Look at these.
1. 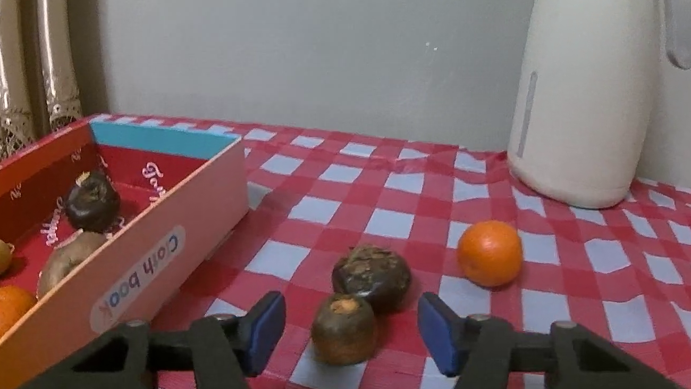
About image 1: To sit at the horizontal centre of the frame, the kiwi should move right.
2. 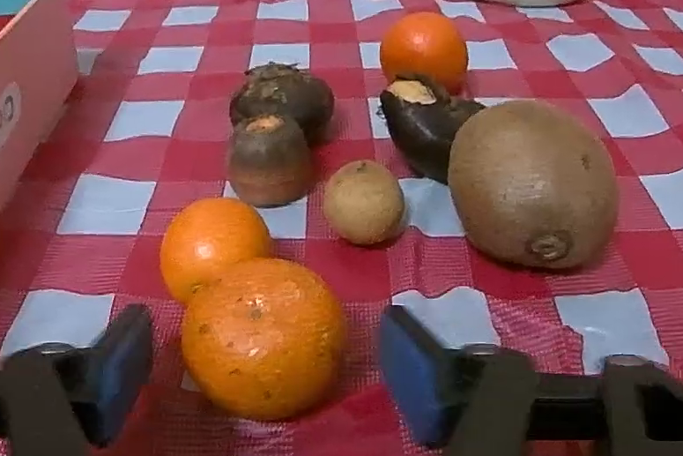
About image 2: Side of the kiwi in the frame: right.
